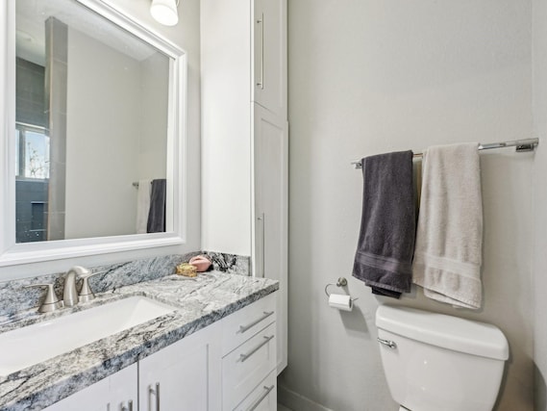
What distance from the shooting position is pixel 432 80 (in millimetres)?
1210

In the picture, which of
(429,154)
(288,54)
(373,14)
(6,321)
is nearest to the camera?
(6,321)

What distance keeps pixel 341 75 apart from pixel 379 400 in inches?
68.1

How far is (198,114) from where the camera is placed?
1.46m

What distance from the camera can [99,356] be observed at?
0.57m

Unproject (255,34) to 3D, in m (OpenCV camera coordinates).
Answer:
(-0.10, -0.88, 1.28)

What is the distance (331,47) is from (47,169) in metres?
1.50

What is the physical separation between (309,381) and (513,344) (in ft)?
3.28

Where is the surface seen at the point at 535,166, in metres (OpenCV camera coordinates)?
(1.00, -0.15, 1.01)

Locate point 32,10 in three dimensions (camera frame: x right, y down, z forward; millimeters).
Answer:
(-846, -683, 835)

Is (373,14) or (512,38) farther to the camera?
(373,14)

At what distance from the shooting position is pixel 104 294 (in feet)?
3.20

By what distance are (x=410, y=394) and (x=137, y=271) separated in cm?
127

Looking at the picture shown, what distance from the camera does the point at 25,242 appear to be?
31.7 inches

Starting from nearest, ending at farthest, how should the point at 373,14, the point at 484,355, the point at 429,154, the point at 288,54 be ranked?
the point at 484,355, the point at 429,154, the point at 373,14, the point at 288,54

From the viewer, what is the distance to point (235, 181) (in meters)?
1.33

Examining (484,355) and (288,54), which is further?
(288,54)

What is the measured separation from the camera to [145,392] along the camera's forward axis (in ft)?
2.12

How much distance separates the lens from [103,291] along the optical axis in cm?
99

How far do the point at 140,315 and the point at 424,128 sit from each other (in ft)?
4.92

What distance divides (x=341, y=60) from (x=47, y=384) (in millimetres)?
1716

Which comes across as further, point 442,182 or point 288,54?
point 288,54

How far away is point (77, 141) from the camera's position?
0.96 metres
